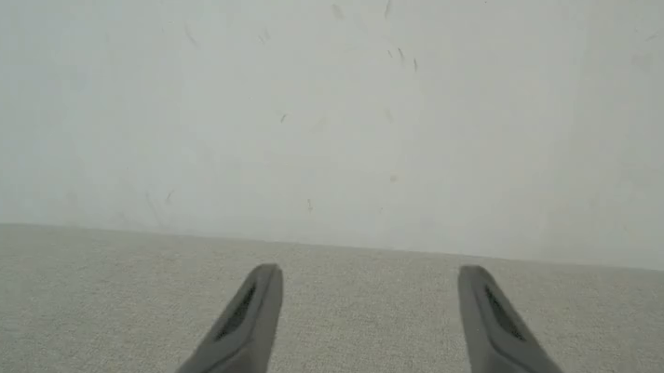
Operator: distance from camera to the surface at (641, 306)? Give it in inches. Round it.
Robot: Around 15 inches.
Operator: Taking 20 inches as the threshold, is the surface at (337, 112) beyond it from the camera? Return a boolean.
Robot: True
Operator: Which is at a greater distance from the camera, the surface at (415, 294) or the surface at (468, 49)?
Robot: The surface at (468, 49) is deeper.
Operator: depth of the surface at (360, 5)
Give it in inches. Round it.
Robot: Depth: 22 inches.
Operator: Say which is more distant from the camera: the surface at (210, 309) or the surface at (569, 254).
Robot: The surface at (569, 254) sits farther back.
